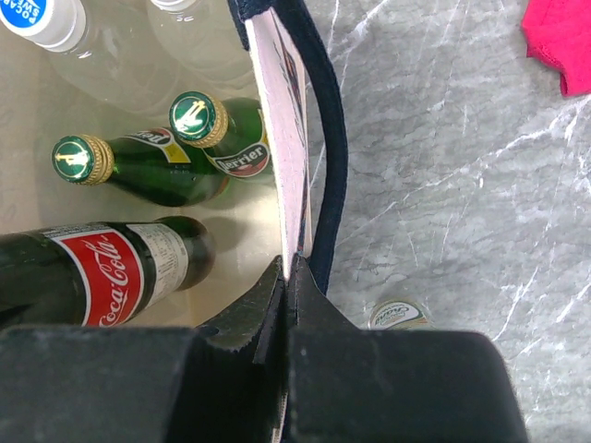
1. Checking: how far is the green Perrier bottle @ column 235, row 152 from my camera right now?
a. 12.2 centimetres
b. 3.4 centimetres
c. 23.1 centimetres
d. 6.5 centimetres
c
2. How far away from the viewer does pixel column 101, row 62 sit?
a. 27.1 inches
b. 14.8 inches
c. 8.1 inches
c
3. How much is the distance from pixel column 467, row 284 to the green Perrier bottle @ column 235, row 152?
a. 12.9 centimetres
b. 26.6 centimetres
b
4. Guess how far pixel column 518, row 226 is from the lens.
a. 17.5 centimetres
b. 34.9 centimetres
b
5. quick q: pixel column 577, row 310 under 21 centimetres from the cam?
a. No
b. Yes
a
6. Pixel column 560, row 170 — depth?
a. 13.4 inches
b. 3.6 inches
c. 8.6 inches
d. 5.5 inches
a
